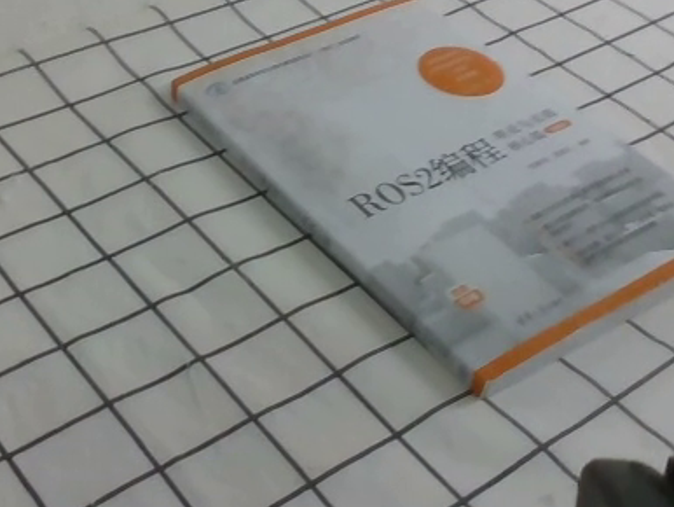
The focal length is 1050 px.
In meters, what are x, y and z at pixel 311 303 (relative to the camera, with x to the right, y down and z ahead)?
(-0.012, 0.024, 0.513)

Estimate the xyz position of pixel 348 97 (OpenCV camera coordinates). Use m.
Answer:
(0.006, -0.091, 0.619)

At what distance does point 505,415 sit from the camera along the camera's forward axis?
479 millimetres

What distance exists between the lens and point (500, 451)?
0.46m

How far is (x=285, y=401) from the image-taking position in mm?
467

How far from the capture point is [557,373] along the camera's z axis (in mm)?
502

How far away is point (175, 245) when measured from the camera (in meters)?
0.53

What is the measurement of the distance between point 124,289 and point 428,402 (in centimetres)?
15.4

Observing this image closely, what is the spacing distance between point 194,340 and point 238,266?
5.5 centimetres

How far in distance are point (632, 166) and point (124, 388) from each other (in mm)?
308

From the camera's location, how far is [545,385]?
1.625ft

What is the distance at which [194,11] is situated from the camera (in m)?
0.69

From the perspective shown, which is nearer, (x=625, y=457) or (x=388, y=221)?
(x=625, y=457)

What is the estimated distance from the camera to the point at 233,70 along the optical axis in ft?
2.06

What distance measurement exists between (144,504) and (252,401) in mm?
70

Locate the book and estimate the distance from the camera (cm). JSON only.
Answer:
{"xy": [463, 187], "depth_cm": 56.9}

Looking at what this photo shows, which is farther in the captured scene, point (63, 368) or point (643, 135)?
point (643, 135)

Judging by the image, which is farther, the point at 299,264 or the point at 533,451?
the point at 299,264
